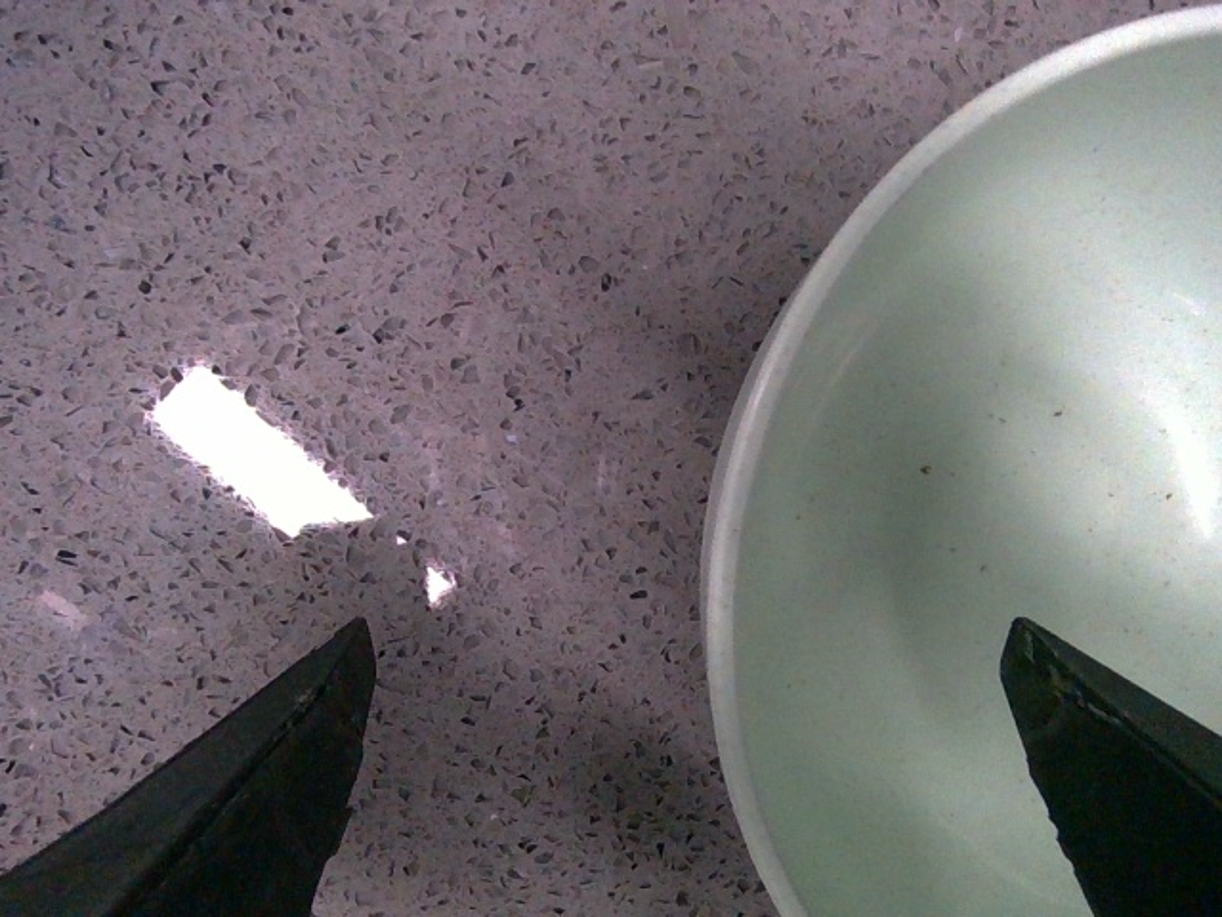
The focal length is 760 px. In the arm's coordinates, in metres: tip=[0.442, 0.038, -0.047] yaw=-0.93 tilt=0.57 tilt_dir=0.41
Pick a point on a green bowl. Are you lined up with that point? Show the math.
Green bowl: pixel (974, 440)
Spot straight below the gripper: (671, 639)
Offset right in the image ≈ 0.058 m
Offset up in the image ≈ 0.029 m
Image right, in the arm's axes = (cos(yaw), sin(yaw)) = (cos(-0.93), sin(-0.93)) = (0.598, -0.802)
Image up, in the arm's axes = (-sin(yaw), cos(yaw)) = (0.802, 0.598)
Move = offset right * image right + offset up * image up = 0.058 * (0.598, -0.802) + 0.029 * (0.802, 0.598) = (0.058, -0.029) m
Goal = tip + move = (0.442, 0.038) + (0.058, -0.029) = (0.500, 0.009) m
Distance to move = sqrt(0.058^2 + (-0.029)^2) = 0.065 m
Lined up (within 0.02 m)? 0.065 >= 0.02, so no
